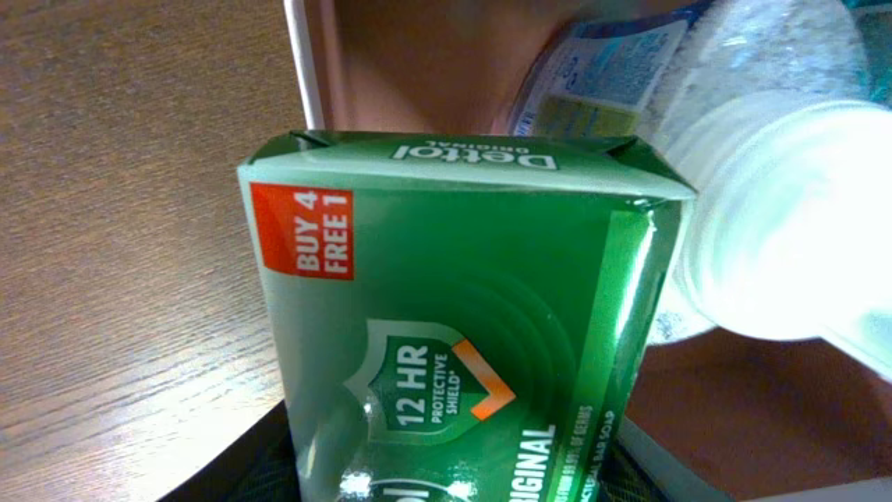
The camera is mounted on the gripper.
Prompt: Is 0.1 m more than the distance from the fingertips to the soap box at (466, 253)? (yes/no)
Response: Yes.

